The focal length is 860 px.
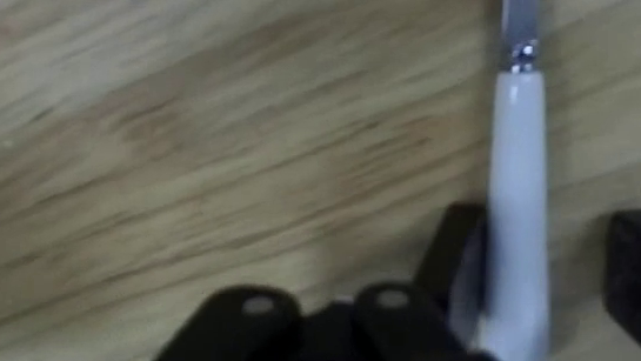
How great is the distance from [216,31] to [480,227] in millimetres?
59

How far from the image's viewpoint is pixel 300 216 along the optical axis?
16.7cm

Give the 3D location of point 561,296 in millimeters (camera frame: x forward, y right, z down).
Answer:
(168, 48, 23)

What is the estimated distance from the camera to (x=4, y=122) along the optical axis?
0.545 ft

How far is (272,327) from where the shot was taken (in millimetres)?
116

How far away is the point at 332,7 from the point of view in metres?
0.15

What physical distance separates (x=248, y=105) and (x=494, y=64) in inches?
1.80

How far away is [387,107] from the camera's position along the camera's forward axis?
159 mm

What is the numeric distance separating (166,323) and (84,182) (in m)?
0.03

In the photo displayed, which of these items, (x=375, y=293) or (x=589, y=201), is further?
(x=589, y=201)

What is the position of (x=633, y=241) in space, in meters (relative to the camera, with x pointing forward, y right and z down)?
(0.144, 0.054, 0.010)

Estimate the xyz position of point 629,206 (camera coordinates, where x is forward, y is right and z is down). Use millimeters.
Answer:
(161, 59, 5)

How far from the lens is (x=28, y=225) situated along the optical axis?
172mm

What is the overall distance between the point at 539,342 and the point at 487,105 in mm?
56

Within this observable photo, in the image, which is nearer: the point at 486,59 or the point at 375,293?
the point at 375,293

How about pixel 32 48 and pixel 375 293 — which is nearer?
pixel 375 293

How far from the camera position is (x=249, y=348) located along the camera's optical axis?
0.11 meters

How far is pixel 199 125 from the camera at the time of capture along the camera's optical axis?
163 millimetres

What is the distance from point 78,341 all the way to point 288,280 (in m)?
0.04

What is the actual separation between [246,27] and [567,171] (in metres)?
0.07

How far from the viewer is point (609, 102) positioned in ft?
0.51
